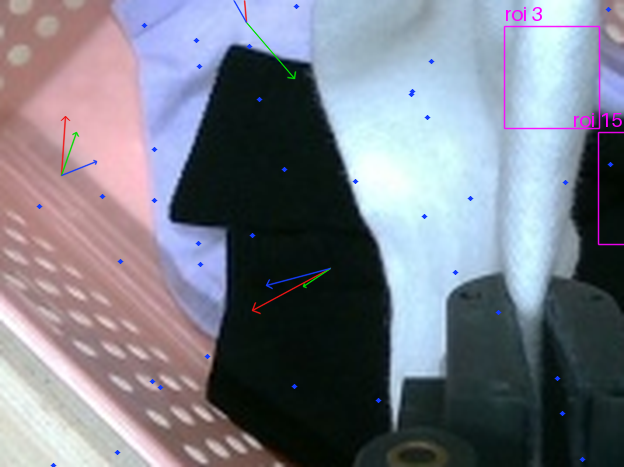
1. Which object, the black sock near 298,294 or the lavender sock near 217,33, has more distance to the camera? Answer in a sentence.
In this photo, of the black sock near 298,294 and the lavender sock near 217,33, the more distant one is the lavender sock.
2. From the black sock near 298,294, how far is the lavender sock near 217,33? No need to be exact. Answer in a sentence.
The distance separating the black sock near 298,294 and the lavender sock near 217,33 is roughly 12 centimetres.
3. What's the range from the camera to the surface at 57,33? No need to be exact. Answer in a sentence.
From where the picture was taken, the surface at 57,33 is about 32 centimetres away.
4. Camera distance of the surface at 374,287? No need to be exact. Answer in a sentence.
The depth of the surface at 374,287 is 26 centimetres.
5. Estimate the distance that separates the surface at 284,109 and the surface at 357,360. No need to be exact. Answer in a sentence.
The distance of the surface at 284,109 from the surface at 357,360 is about 10 centimetres.
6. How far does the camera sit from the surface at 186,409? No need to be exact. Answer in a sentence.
The distance between the lens and the surface at 186,409 is 24 centimetres.
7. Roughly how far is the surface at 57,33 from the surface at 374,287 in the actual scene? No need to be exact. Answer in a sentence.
A straight line from the surface at 57,33 to the surface at 374,287 would be 16 centimetres long.
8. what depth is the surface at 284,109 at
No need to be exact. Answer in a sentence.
Relative to the camera, the surface at 284,109 sits at a depth of 30 centimetres.
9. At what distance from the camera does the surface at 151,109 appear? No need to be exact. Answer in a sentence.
The scene depth at the surface at 151,109 is 31 centimetres.
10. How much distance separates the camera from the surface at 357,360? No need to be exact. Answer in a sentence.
The surface at 357,360 sits 25 centimetres from the camera.
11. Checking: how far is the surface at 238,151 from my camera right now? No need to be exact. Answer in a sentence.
The camera is separated from the surface at 238,151 by 30 centimetres.
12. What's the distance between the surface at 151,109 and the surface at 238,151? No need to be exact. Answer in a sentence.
The 3D distance between the surface at 151,109 and the surface at 238,151 comes to 4 centimetres.
